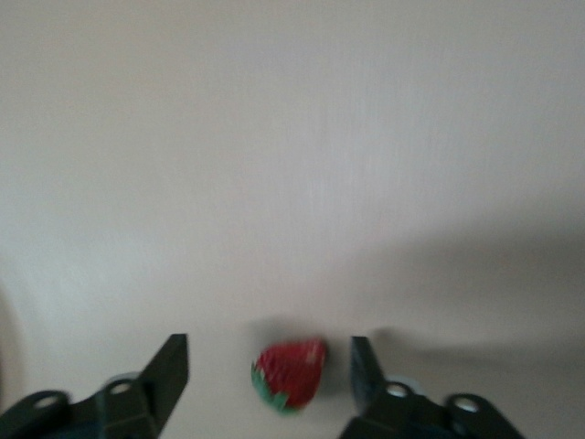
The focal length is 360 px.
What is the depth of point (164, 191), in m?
0.213
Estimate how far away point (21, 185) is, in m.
0.269
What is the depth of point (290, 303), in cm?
18.4
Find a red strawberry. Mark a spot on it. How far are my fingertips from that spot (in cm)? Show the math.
Where the fingertips would meet: pixel (271, 349), depth ~ 16.4 cm
Red strawberry: pixel (287, 369), depth ~ 16.9 cm
Forward = object depth - fingertip depth = 16.9 - 16.4 = 0.5 cm
Right of the fingertips ~ 0.7 cm
Down from the fingertips ~ 1.2 cm
Straight-line distance = sqrt(forward**2 + right**2 + down**2) = sqrt(0.5**2 + 0.7**2 + 1.2**2) = 1.5 cm
